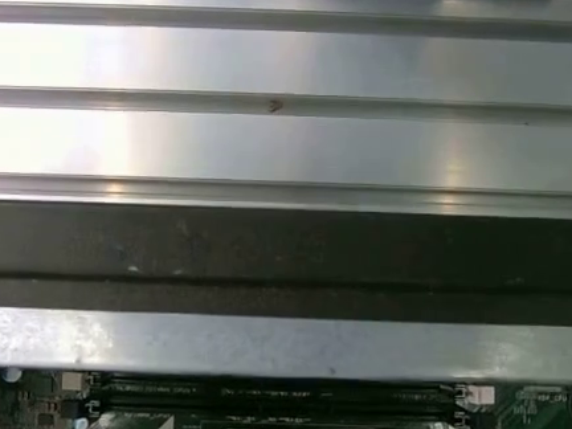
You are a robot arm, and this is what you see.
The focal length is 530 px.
What's the distance from my viewpoint to pixel x=384, y=58? Tell me briefly.
The camera is separated from pixel x=384, y=58 by 25.0 cm.
How far apart are pixel x=384, y=58 and pixel x=326, y=101 in real space, point to point? Answer in a sentence.
Measured point to point, pixel x=384, y=58 and pixel x=326, y=101 are 3.3 cm apart.
how far away is pixel x=517, y=156 from the camera in this shot
Answer in a sentence.
From the look of it, pixel x=517, y=156 is 24.8 cm from the camera.
In this image, is pixel x=502, y=203 over 10 cm away from the camera? Yes or no?
yes
Give the depth of pixel x=326, y=101 relative to the camera. Tell me briefly.
Along the camera's viewing axis, pixel x=326, y=101 is 24.8 cm out.
Is pixel x=535, y=114 more distant from the camera than 49 cm? Yes or no?
no
